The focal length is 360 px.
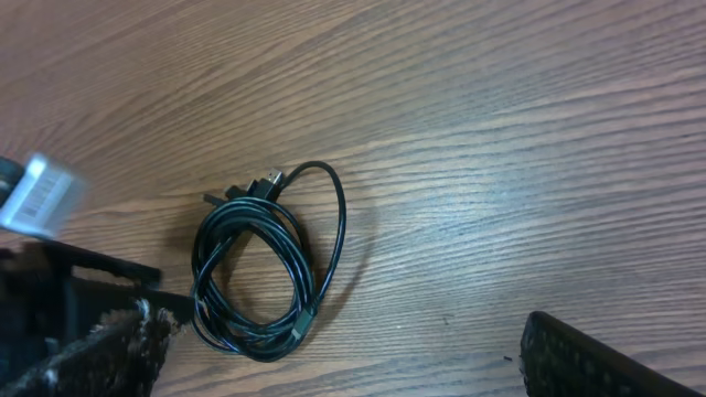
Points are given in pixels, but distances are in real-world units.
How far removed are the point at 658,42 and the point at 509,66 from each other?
0.09 metres

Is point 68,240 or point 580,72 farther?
point 68,240

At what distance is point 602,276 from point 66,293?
30.7cm

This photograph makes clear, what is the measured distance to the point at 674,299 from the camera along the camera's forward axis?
0.682ft

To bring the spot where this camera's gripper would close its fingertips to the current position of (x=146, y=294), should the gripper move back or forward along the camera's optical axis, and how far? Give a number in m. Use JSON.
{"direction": "forward", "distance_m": 0.123}

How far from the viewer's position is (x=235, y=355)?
0.30 meters

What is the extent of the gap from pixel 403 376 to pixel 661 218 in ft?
0.64

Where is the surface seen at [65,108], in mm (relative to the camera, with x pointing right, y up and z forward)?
(-353, 110, 440)

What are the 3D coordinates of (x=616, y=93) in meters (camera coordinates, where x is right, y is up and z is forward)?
(0.177, 0.069, 0.235)

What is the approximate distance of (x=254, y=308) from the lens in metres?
0.30

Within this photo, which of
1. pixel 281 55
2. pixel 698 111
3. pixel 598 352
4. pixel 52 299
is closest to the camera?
pixel 598 352

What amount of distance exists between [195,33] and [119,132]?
0.14 m

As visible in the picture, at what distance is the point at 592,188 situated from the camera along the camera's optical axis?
9.11 inches

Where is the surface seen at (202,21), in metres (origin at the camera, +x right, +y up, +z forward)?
(-0.158, 0.189, 0.381)

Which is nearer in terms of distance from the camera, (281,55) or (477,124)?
(477,124)

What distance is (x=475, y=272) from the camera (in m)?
0.25

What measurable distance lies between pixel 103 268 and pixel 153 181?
0.14m

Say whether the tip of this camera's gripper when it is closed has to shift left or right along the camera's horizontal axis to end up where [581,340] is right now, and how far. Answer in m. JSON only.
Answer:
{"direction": "right", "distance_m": 0.049}

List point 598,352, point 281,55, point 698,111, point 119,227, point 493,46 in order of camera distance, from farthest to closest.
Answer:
point 119,227 → point 281,55 → point 493,46 → point 698,111 → point 598,352

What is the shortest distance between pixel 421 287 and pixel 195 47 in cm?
33.3

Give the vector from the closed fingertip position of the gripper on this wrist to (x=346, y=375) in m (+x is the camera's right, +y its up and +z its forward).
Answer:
(-0.002, -0.099, 0.173)

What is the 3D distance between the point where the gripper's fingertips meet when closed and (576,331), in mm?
54

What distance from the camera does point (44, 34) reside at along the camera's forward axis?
482 mm

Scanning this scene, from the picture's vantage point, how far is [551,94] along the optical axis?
9.81 inches

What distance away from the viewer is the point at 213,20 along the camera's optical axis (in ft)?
1.23

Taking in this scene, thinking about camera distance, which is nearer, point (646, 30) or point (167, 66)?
point (646, 30)

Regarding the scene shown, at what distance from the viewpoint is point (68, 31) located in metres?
0.46
